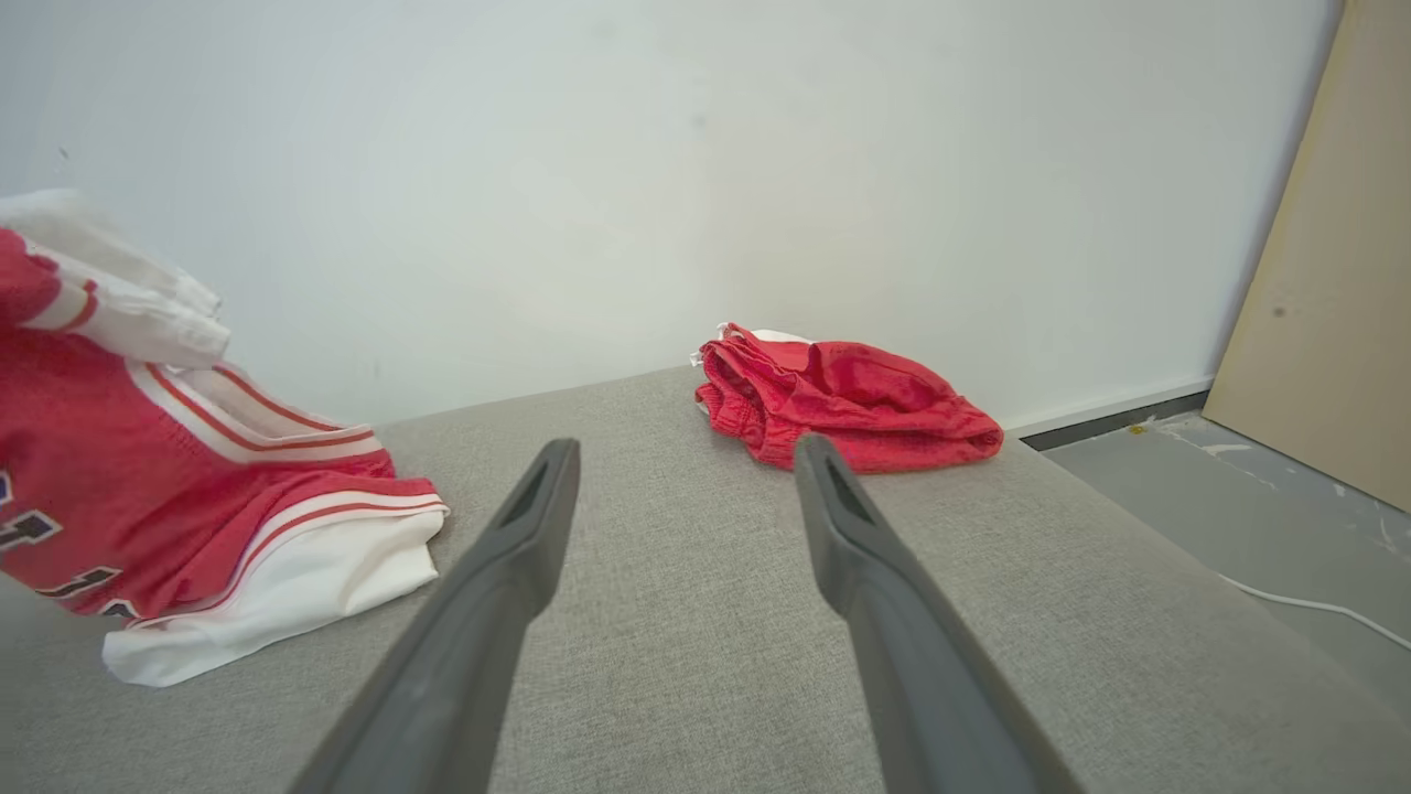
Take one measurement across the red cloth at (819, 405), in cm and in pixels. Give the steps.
Physical size: about 19.6 cm
Endpoints: (699, 387), (1002, 433)
Size in pixels = sqrt((1002 - 699)^2 + (433 - 387)^2) = 306 px
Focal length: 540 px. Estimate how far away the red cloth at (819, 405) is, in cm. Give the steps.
Distance = focal length * physical size / size in pixels = 540 * 19.6 / 306 = 34.6 cm
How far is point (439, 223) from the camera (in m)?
0.524
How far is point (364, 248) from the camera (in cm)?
51.5
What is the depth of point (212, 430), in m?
0.230
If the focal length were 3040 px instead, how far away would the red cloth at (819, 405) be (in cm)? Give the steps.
Distance = focal length * physical size / size in pixels = 3040 * 19.6 / 306 = 194.7 cm
